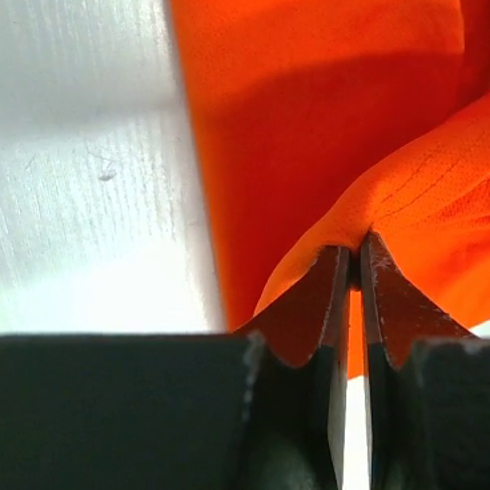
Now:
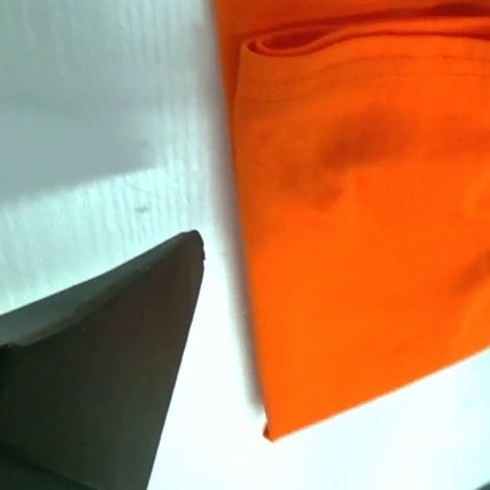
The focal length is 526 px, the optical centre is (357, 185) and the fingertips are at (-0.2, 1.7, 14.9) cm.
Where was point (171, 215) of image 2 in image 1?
[136, 183]
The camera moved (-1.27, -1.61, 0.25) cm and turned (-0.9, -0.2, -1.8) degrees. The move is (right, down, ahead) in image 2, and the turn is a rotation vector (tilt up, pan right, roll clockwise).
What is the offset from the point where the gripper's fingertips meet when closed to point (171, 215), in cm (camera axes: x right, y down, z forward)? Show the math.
In image 1: (136, 183)
Lens distortion: small
Without the rotation = (136, 183) rotated by (0.9, 0.2, 1.8) degrees = (138, 168)
Parallax in y = 168 - 215 = -47 px
Pixels from centre = 168 - 185 = -17 px
Depth = (focal length * move down - pixels from centre * move ahead) / parallax = (526 * (-1.61) - (-17) * 0.25) / (-47) = (-846.86 - (-4.25)) / (-47) = -842.61 / (-47) = 17.9 cm
Right of the camera = (x - centre x) * depth / focal length = (171 - 357) * 17.9 / 526 = -6.3 cm
Down from the camera = (y - centre y) * depth / focal length = (215 - 185) * 17.9 / 526 = 1.0 cm
From the fingertips = (right, down, depth) - fingertips = (-6.3, 1.0, 17.9) - (-0.2, 1.7, 14.9) = (-6.1, -0.7, 3.0) cm
Between the fingers? no
